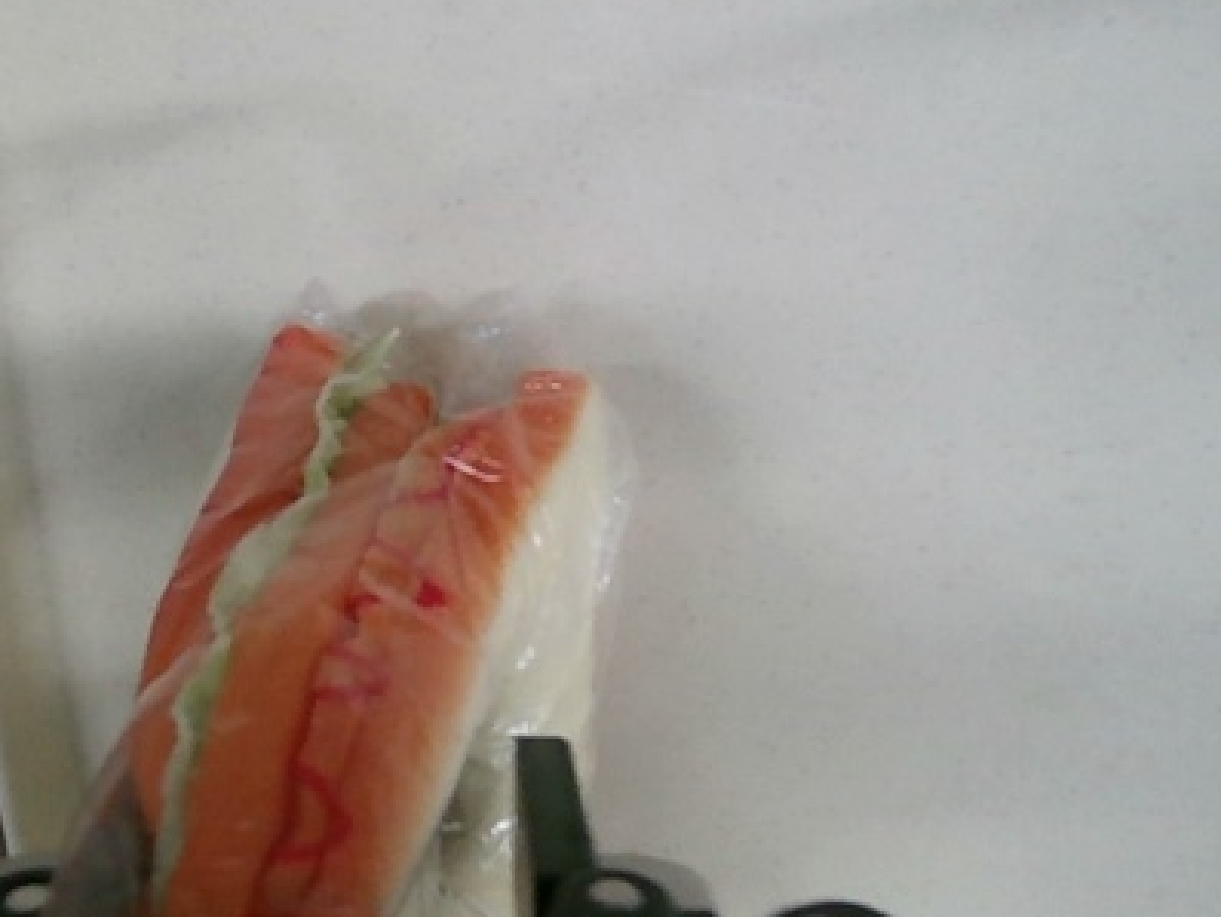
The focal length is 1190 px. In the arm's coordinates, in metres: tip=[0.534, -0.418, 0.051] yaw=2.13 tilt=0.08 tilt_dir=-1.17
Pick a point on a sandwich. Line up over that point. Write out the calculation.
Sandwich: at (351, 676)
Going straight down, the gripper lands at: (361, 795)
Offset right in the picture ≈ 0.004 m
Offset up in the picture ≈ 0.028 m
Picture right, in the arm's axes = (cos(yaw), sin(yaw)) = (cos(2.13), sin(2.13)) = (-0.531, 0.848)
Picture up, in the arm's axes = (-sin(yaw), cos(yaw)) = (-0.848, -0.531)
Move = offset right · picture right + offset up · picture up = 0.004 · (-0.531, 0.848) + 0.028 · (-0.848, -0.531) = (-0.026, -0.011) m
Goal = tip + move = (0.534, -0.418) + (-0.026, -0.011) = (0.508, -0.429) m
Distance to move = √((-0.026)² + (-0.011)²) = 0.028 m
Already lined up (within 0.02 m)? 0.028 ≥ 0.02, so no
